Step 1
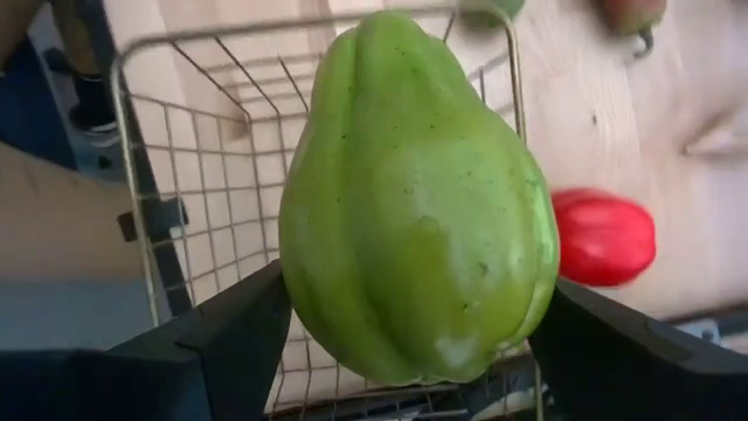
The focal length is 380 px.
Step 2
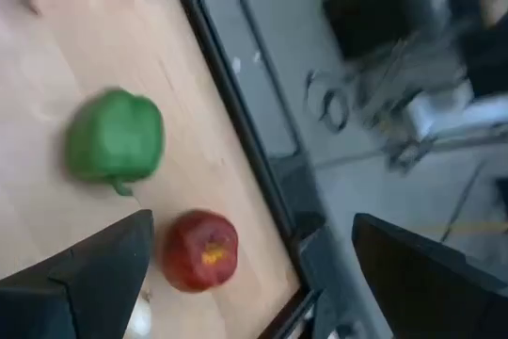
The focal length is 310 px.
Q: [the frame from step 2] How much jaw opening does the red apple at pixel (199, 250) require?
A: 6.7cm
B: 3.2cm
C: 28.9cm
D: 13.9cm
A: A
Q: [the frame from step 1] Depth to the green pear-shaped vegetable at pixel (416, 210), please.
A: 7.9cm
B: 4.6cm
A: A
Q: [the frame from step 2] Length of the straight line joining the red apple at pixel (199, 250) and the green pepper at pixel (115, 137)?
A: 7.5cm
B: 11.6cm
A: B
